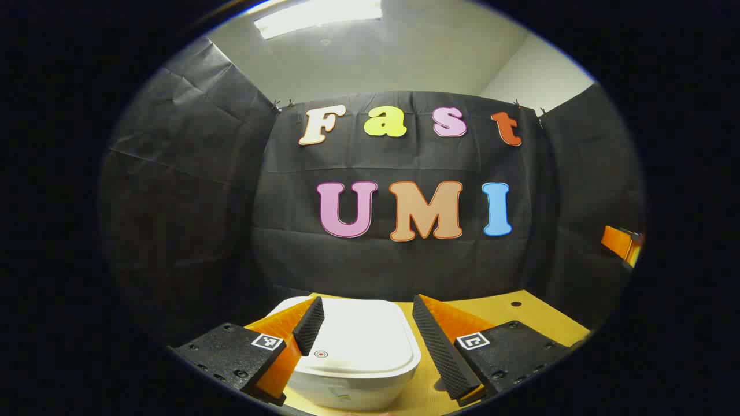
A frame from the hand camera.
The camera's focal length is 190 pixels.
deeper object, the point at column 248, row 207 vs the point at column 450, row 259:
the point at column 248, row 207
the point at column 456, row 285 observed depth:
29 inches
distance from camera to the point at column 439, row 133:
32 inches
